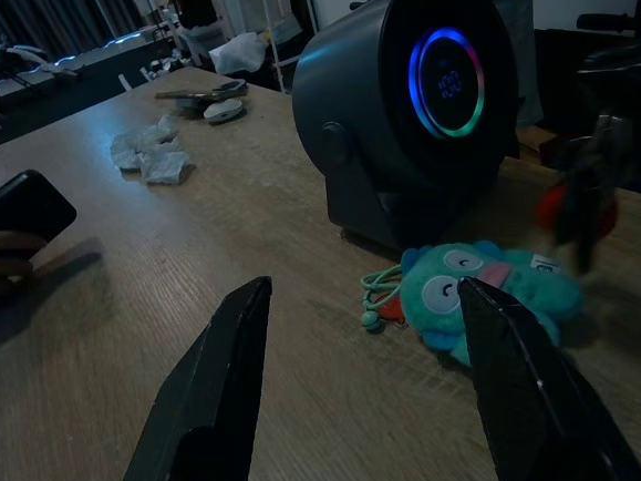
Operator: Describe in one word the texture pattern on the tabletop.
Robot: Woodgrain
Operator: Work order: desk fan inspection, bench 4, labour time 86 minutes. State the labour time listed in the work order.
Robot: 86 minutes
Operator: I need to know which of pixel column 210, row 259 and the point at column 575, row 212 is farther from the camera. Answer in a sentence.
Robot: Pixel column 210, row 259 is deeper.
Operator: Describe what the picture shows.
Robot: A dim view over a wooden table shows two dark gripper fingers reaching toward a teal plush toy beside a round black device with a glowing multicoloured ring.
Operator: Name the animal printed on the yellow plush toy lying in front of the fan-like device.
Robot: The plush toy is teal rather than yellow, and it has a face with big round eyes rather than a printed animal.
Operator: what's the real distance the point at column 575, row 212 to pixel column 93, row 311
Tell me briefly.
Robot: Close to 35.3 cm.
